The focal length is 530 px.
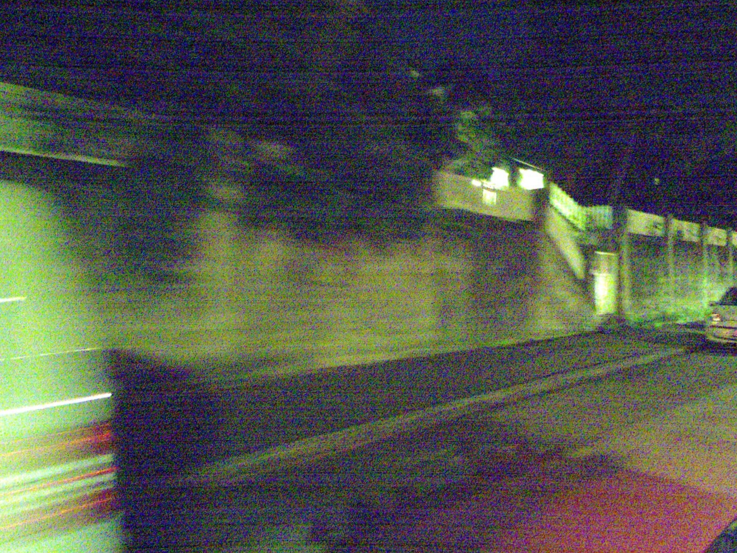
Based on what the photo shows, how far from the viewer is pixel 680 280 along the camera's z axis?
1841 centimetres

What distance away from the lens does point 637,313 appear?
15.4 m

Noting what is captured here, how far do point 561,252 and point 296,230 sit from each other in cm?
763

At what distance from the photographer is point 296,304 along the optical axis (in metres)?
7.14

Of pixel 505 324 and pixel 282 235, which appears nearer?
pixel 282 235

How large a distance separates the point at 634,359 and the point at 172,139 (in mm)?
8380

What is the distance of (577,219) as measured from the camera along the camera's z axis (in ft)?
44.0

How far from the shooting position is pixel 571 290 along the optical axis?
42.0 ft

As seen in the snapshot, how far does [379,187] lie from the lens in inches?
323

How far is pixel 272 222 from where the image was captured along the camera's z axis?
684cm

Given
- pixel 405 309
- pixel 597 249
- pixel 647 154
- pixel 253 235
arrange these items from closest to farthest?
pixel 253 235 < pixel 405 309 < pixel 597 249 < pixel 647 154

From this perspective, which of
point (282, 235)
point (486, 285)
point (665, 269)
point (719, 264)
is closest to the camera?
point (282, 235)

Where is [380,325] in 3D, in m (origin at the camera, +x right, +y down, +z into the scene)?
(0.17, 0.72, 8.29)

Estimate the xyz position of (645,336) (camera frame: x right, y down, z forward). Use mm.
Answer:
(6338, 1318, 12985)

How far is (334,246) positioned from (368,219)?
0.62m

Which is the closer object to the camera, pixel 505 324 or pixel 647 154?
pixel 505 324

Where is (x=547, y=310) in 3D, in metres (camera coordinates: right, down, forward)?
(3.86, 0.71, 12.08)

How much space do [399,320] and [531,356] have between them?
2.44 meters

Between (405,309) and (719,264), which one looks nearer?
(405,309)

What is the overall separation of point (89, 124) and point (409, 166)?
5184mm

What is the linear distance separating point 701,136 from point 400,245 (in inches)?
834

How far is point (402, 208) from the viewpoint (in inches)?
328

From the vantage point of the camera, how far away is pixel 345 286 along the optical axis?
778 centimetres
